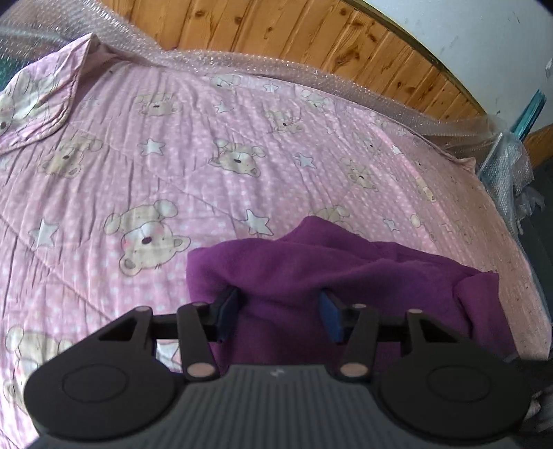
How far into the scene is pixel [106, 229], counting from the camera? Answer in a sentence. The camera sees pixel [106, 229] at a depth of 15.2 cm.
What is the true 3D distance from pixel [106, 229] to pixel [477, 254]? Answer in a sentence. The distance of pixel [106, 229] from pixel [477, 254] is about 54.9 cm.
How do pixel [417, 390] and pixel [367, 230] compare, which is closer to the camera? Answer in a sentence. Looking at pixel [417, 390] and pixel [367, 230], the camera sits closer to pixel [417, 390].
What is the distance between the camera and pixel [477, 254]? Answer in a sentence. The camera sees pixel [477, 254] at a depth of 37.8 cm.
